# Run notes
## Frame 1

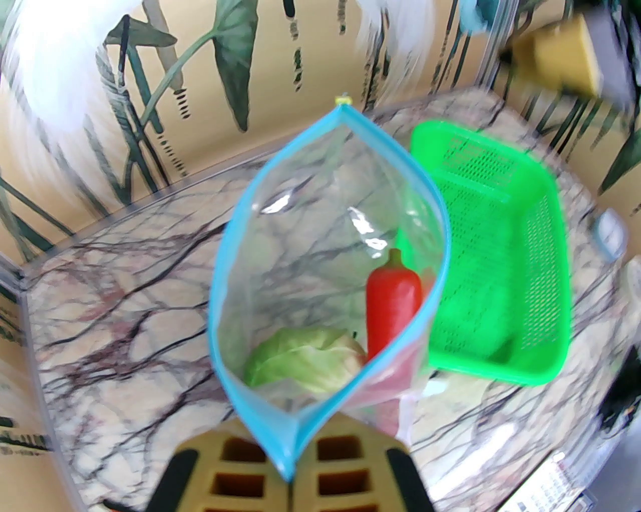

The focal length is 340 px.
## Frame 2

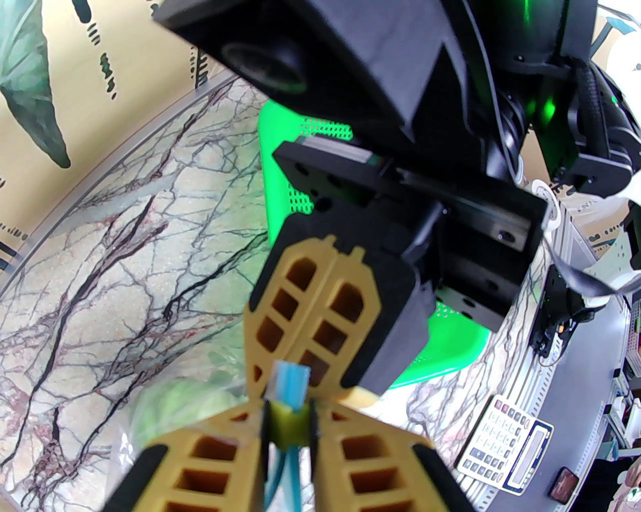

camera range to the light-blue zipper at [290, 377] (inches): 3.4
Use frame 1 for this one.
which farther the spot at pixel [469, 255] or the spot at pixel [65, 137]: spot at pixel [469, 255]
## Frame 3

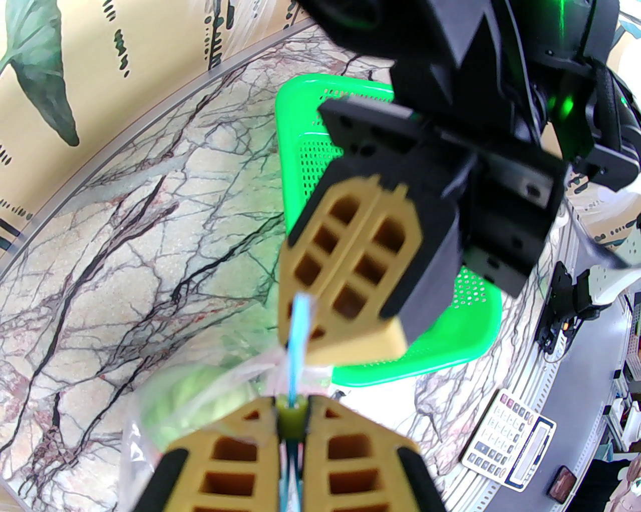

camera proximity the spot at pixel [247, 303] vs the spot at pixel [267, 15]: spot at pixel [247, 303]
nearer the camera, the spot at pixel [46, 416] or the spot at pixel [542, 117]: spot at pixel [542, 117]
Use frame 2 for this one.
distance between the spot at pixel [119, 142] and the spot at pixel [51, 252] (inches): 7.6
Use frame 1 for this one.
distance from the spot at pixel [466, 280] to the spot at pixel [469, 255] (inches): 1.7
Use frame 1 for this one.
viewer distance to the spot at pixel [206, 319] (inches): 16.4
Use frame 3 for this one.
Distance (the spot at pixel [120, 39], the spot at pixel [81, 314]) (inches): 13.2
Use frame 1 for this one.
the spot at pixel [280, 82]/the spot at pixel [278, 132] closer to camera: spot at pixel [280, 82]
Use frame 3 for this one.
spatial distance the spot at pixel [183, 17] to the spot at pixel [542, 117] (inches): 17.0
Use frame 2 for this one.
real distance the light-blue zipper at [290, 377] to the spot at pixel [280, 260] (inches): 1.5
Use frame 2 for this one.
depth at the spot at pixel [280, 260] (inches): 4.3
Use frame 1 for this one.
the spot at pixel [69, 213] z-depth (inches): 18.3
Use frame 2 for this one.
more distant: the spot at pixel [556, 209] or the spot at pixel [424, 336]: spot at pixel [556, 209]
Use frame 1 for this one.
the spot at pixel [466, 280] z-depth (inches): 16.9
